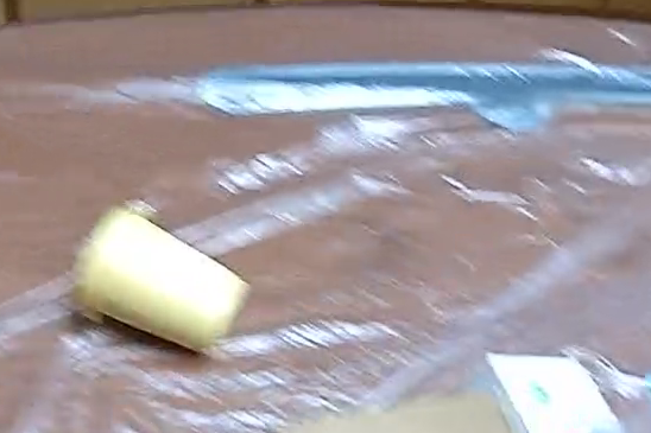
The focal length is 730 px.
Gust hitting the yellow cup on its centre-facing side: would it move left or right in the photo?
Left.
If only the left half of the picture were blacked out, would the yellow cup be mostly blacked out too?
Yes.
